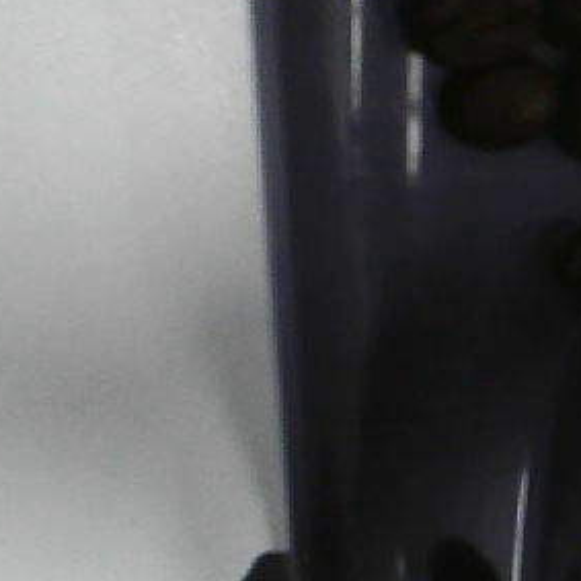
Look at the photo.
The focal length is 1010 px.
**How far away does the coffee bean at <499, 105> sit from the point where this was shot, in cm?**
11.1 cm

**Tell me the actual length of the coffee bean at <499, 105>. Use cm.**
1.3 cm

